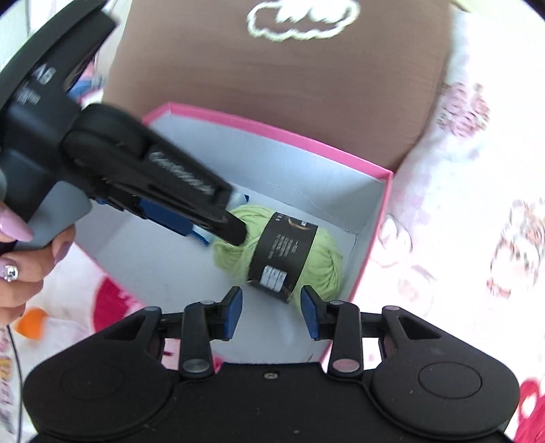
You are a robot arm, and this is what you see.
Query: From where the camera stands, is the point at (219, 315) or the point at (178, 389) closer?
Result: the point at (178, 389)
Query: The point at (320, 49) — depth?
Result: 27.4 centimetres
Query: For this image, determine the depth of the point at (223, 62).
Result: 32.7 centimetres
